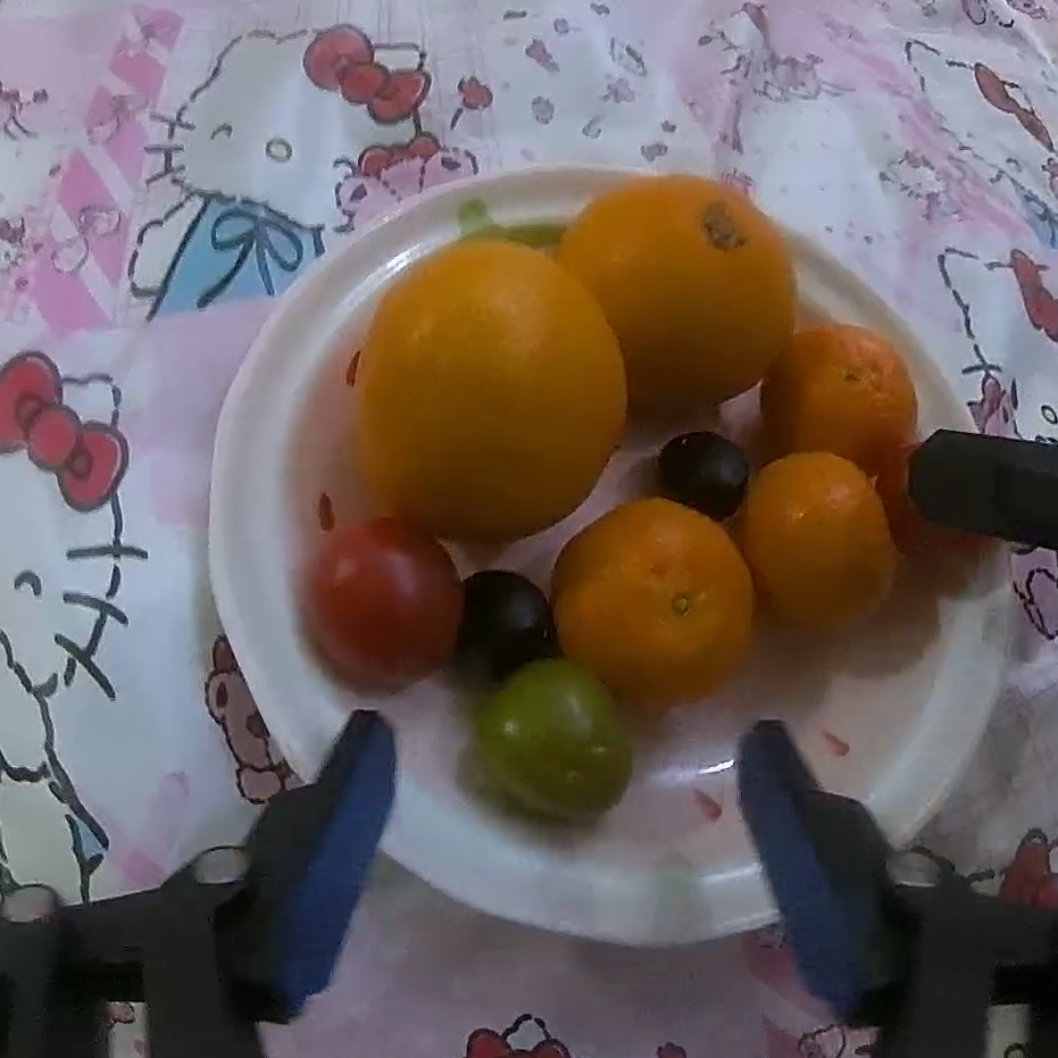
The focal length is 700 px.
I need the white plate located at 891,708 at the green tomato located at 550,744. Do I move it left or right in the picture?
Left
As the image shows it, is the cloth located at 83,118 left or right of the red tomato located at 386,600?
Left
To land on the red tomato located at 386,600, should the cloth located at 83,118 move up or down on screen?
Down
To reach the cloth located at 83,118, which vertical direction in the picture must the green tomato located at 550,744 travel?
Up
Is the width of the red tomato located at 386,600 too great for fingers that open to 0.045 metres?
No
